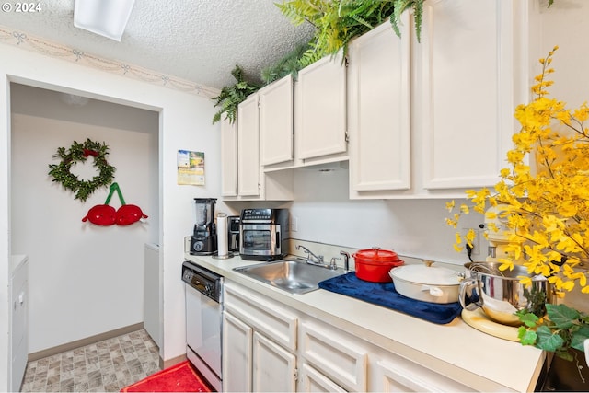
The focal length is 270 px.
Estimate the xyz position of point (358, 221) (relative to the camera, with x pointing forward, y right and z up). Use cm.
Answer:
(179, 43, -17)

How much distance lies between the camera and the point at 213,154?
2490 mm

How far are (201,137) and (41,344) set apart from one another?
2.30 metres

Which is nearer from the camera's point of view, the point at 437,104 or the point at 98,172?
the point at 437,104

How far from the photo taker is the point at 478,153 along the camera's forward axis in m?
0.97

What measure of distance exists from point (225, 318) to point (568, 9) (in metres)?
2.25

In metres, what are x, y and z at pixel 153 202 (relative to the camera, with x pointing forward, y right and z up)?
(2.93, -1.55, -0.07)

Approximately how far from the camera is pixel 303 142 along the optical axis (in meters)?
1.62

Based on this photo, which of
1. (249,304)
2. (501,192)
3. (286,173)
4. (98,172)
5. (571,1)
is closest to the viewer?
(501,192)

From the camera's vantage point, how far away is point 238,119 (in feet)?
7.25

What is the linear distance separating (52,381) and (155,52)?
8.48ft

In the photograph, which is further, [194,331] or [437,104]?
[194,331]

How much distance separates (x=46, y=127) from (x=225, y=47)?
6.21 feet

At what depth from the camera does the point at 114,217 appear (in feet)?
8.82

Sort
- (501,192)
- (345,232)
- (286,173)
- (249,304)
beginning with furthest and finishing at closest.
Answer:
1. (286,173)
2. (345,232)
3. (249,304)
4. (501,192)

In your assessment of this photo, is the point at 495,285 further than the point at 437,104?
No

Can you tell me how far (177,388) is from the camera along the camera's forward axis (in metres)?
1.96

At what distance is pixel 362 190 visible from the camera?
132 cm

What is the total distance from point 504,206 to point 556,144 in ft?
0.77

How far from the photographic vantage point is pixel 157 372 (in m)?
2.15

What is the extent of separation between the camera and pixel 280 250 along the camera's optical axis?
2.05 meters

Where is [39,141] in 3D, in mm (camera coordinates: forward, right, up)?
(2369, -2261, 489)

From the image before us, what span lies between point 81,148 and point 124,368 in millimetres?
1993
